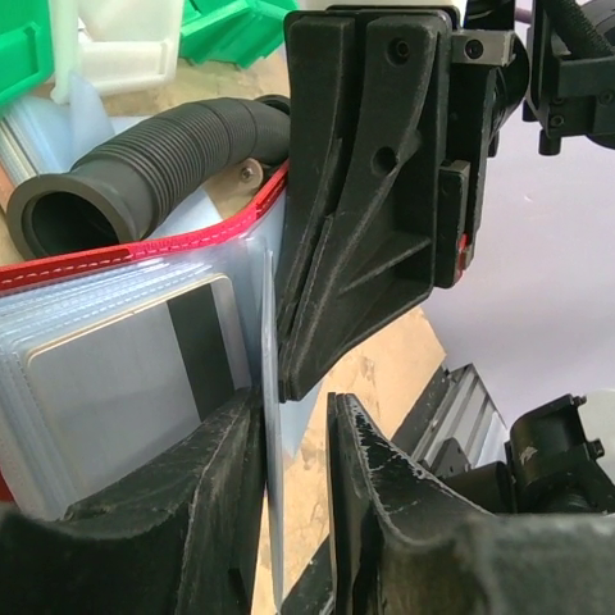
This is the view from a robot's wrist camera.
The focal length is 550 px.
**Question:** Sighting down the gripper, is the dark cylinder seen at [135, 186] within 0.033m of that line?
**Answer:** No.

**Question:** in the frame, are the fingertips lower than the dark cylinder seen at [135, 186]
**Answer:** Yes.

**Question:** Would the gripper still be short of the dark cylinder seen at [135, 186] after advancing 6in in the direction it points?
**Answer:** No.

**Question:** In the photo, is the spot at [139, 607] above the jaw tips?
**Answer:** No.

